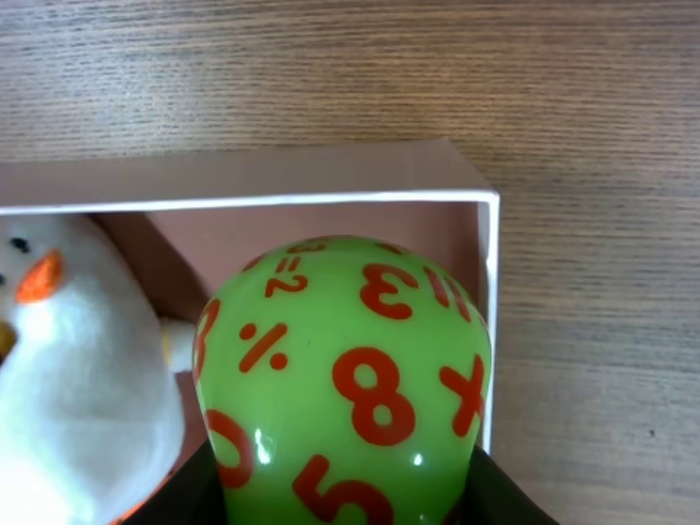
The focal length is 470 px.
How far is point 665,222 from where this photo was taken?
17.3 cm

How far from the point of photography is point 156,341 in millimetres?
185

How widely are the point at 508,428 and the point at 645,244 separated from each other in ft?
0.317

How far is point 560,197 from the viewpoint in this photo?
174 mm

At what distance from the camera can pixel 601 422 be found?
0.205 meters

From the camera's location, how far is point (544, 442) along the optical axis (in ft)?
0.694

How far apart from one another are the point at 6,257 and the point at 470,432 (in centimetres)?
15.8

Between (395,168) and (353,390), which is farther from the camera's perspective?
(395,168)

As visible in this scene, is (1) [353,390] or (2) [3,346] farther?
(2) [3,346]

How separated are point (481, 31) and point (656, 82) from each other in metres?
0.062

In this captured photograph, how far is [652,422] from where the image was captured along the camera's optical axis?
20.2cm

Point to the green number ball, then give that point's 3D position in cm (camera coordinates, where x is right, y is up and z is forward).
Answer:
(347,381), at (0.0, -1.7, 6.7)

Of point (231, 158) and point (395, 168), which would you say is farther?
point (231, 158)

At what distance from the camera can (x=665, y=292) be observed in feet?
0.598

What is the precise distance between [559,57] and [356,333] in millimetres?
138

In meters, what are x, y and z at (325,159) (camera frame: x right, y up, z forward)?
(-0.008, 0.033, 0.150)

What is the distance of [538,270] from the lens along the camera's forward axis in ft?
0.605

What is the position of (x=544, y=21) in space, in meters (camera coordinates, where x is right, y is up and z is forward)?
(0.065, 0.080, 0.155)
